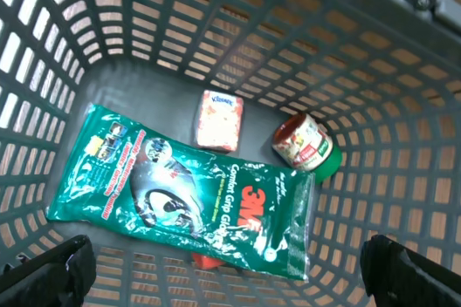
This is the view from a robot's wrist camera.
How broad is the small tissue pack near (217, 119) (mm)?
57 millimetres

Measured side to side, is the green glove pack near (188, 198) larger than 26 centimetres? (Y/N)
N

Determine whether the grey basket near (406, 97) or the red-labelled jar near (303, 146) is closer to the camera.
The grey basket

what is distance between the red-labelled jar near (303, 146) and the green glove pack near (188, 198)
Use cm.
16.1 centimetres

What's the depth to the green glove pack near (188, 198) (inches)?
13.2 inches

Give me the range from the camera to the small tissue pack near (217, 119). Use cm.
36.9 centimetres

